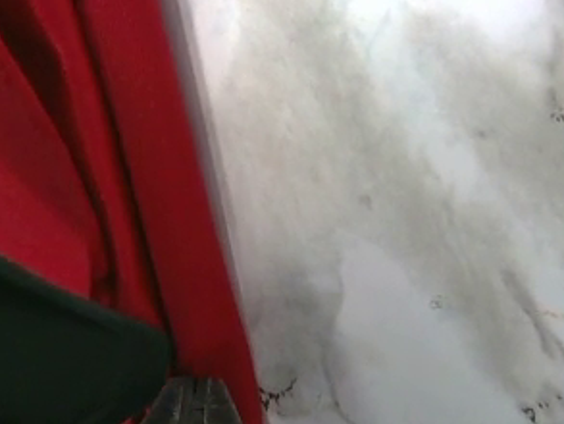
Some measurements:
How far is pixel (6,299) to pixel (264,149)?
(A) 5.2 cm
(B) 2.4 cm
(C) 1.1 cm
A
pixel (70,160) or pixel (6,299) nearer to camera
(A) pixel (6,299)
(B) pixel (70,160)
A
Tell me the distance from the camera to pixel (345,324).
(A) 13.3 cm
(B) 6.5 cm
(C) 27.4 cm
(D) 3.1 cm
A
